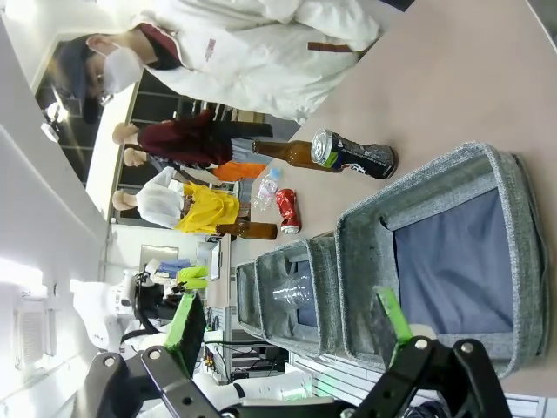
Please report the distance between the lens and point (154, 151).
Approximately 78.1 in
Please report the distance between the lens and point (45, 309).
Approximately 100.0 in
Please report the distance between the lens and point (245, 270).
Approximately 43.8 in
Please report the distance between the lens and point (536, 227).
Approximately 9.0 in
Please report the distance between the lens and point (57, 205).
Approximately 118.6 in
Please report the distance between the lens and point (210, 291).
Approximately 120.1 in
